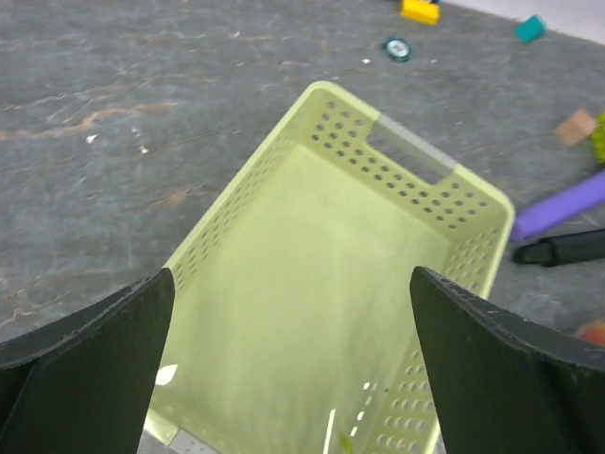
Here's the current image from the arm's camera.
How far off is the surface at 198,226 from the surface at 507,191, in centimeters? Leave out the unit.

36.7

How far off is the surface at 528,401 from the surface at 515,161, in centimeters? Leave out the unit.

48.8

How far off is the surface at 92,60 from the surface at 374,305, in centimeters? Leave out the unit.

36.7

